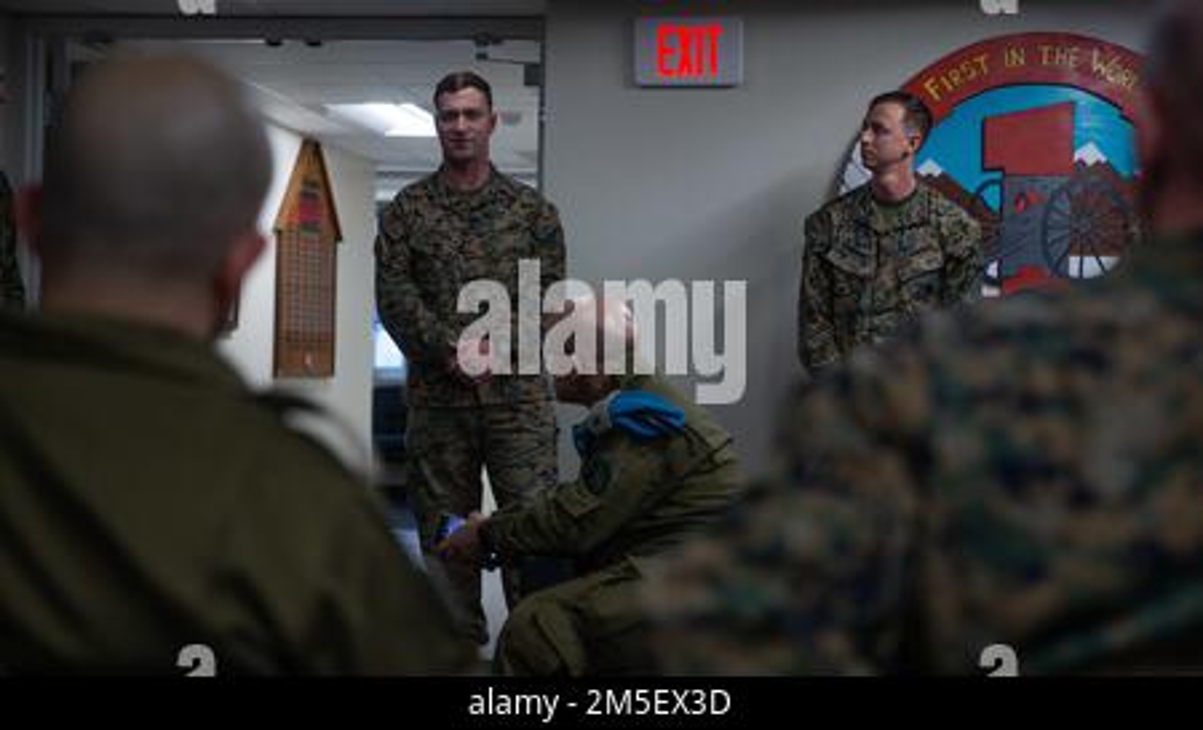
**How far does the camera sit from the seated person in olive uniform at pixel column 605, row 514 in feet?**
16.2 ft

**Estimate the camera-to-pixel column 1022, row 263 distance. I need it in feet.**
22.4 ft

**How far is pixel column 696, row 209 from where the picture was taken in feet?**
22.8 ft

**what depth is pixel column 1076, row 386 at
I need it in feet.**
10.4 ft

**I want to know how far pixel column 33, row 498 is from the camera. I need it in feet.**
10.7 ft

